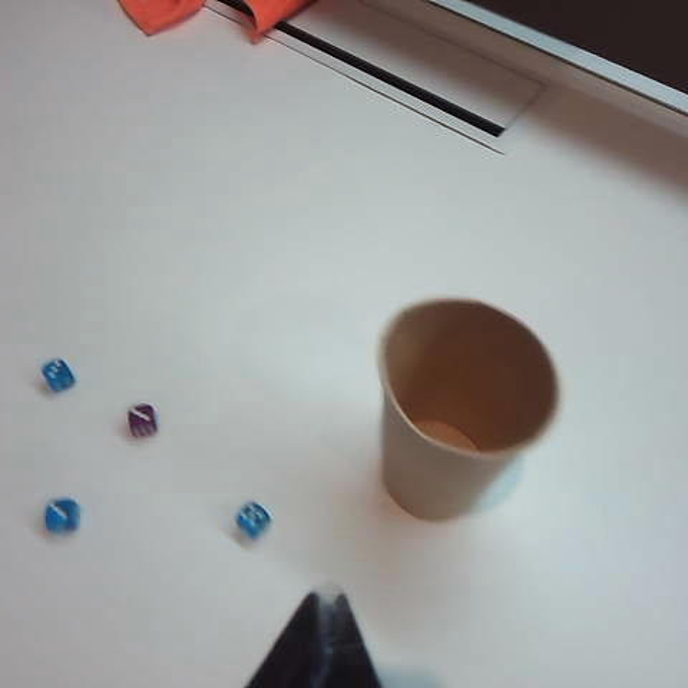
By how much should the gripper move forward to bring its tips level with the cup seen at 466,409?
A. 6.6 centimeters
B. 35.3 centimeters
C. 11.6 centimeters
D. 20.2 centimeters
Answer: D
Should the TCP slide left or right to align with the cup seen at 466,409?
A. right
B. left
Answer: A
